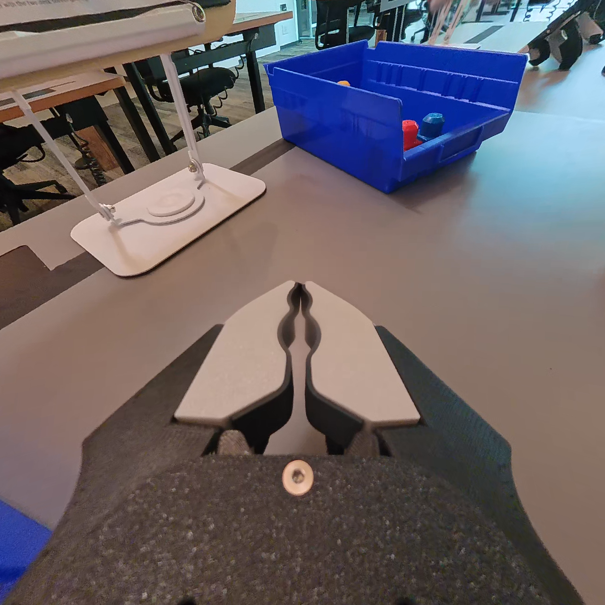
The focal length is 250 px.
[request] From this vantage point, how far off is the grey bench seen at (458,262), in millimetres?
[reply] Close to 248 mm.
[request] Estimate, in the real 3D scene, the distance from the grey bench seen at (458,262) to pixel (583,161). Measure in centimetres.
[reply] 28.6 cm or so.
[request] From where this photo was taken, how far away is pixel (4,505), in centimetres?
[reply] That's 15.0 cm.
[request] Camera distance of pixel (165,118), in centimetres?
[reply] Its depth is about 287.8 cm.
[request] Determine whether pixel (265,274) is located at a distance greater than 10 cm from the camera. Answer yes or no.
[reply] yes
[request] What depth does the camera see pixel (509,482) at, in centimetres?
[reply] 5.2 cm or so.
